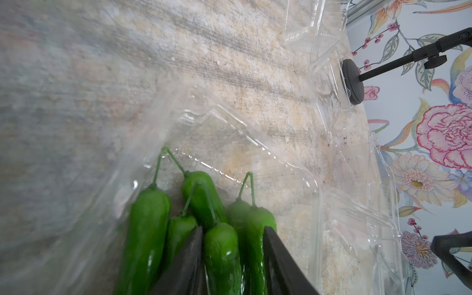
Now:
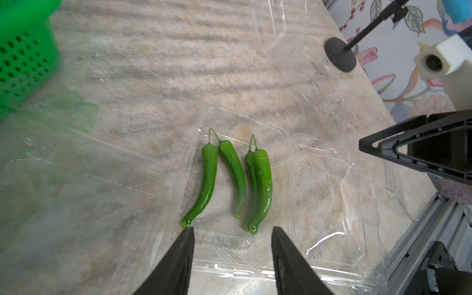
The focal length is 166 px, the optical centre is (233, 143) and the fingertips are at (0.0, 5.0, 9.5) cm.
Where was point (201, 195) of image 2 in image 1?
out of view
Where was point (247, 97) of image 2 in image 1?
[253, 99]
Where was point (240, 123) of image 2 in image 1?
[235, 143]
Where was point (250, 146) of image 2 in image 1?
[242, 187]
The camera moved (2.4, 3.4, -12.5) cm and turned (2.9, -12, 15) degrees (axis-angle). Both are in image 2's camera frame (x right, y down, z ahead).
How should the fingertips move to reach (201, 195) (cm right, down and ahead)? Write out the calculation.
Match in image 1: out of view, so can't triangulate
Estimated depth ~ 20.3 cm
Right of the camera ~ -3.9 cm
Down from the camera ~ 5.9 cm
From the fingertips = (right, down, depth) - fingertips = (-3.9, 5.9, 20.3) - (0.0, 5.0, 9.5) = (-3.9, 0.9, 10.8) cm
Would closing now pinch that exact spot? no
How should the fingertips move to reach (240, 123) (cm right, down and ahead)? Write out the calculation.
Match in image 1: (235, 143)
Lens distortion: small
Without the rotation = (235, 143) rotated by (-2.9, 12, -15) degrees = (271, 146)
Parallax in x = 271 - 240 = 31 px
Pixels from centre = 271 - 233 = 38 px
Depth = (focal length * move right - pixels from centre * move ahead) / parallax = (166 * 2.4 - 38 * (-12.5)) / 31 = (398.4 - (-475)) / 31 = 873.4 / 31 = 28.2 cm
Right of the camera ~ 1.0 cm
Down from the camera ~ -3.2 cm
From the fingertips = (right, down, depth) - fingertips = (1.0, -3.2, 28.2) - (0.0, 5.0, 9.5) = (1.0, -8.2, 18.7) cm
Would closing now pinch that exact spot? no
